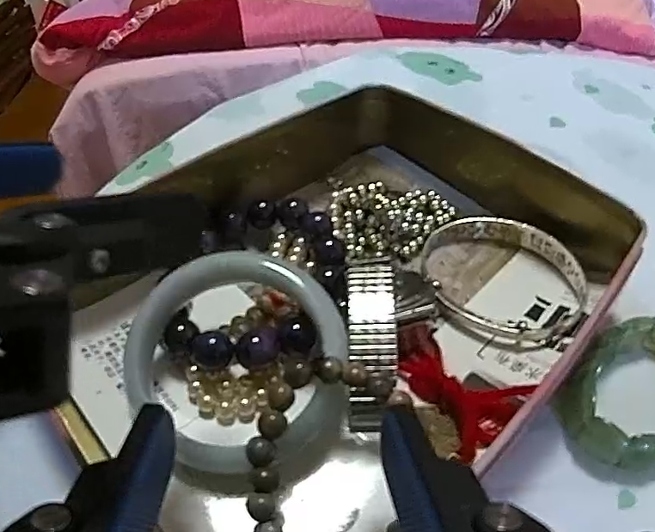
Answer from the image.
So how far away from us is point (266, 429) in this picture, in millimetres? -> 140 mm.
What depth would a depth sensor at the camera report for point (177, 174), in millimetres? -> 194 mm.
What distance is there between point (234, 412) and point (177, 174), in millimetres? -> 91 mm.
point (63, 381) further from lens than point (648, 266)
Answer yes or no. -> No.
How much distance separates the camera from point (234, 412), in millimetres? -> 170 mm.
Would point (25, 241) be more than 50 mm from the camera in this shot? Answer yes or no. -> Yes.
